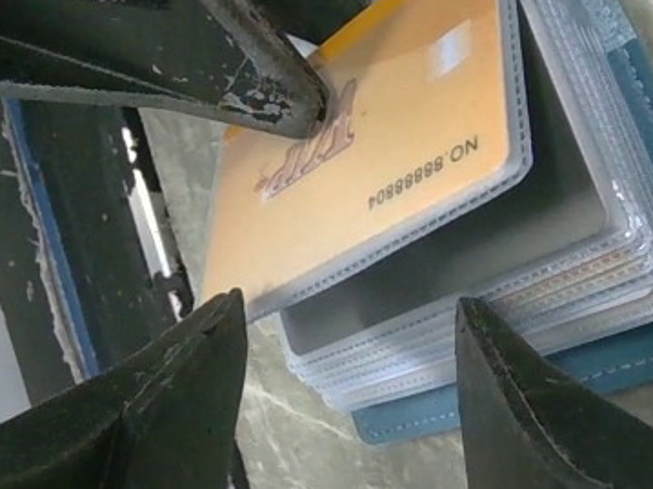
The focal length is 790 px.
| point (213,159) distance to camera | 8.8 inches |
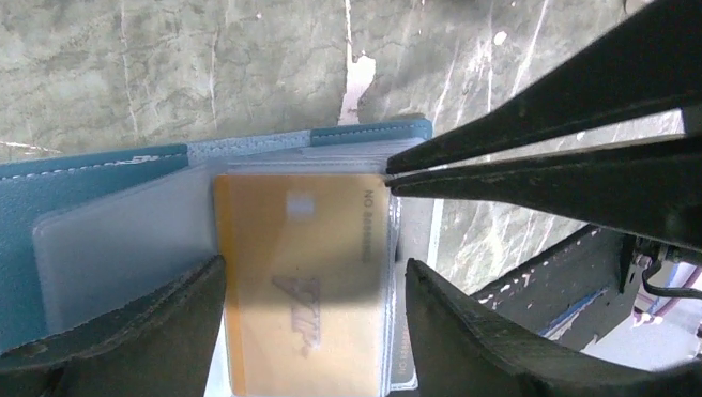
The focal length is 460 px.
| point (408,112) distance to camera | 7.3 inches |
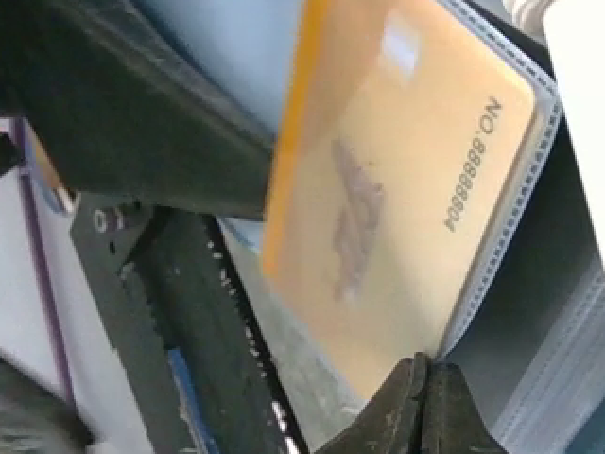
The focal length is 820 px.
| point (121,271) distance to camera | 14.8 inches |
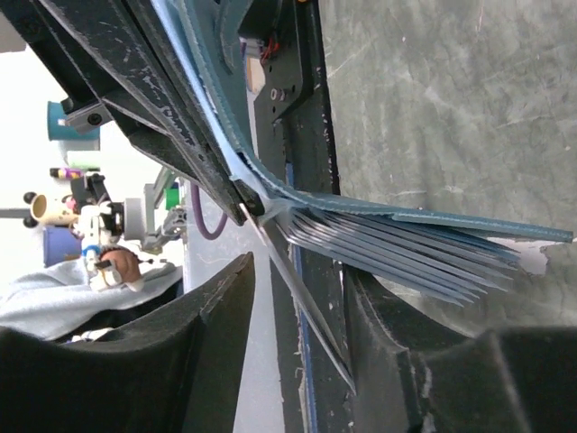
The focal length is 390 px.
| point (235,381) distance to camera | 4.6 inches |
